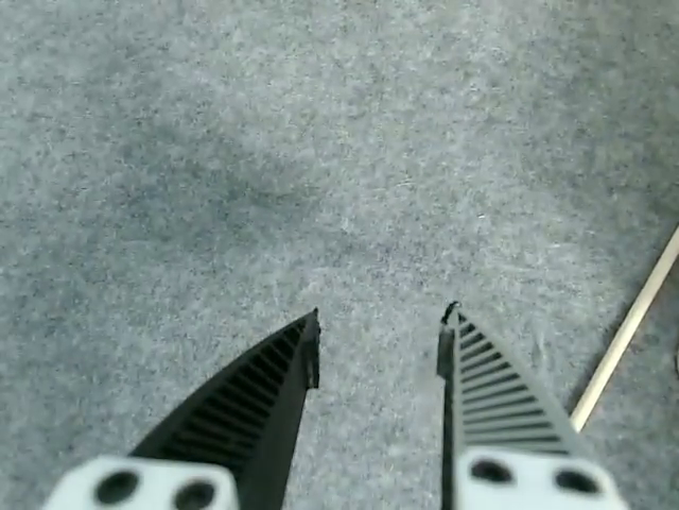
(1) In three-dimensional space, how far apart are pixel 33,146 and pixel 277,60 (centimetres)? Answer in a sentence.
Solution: The vector from pixel 33,146 to pixel 277,60 has a length of 13.1 centimetres.
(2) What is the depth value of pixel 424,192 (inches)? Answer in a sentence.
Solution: In camera coordinates, pixel 424,192 has a depth of 9.2 inches.
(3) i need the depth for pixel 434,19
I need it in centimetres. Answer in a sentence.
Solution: The camera sees pixel 434,19 at a depth of 25.6 centimetres.
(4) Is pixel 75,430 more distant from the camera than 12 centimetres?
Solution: Yes
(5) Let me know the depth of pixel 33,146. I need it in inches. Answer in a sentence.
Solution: Measured from the camera, pixel 33,146 is 9.5 inches away.
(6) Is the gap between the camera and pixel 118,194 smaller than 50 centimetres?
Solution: Yes
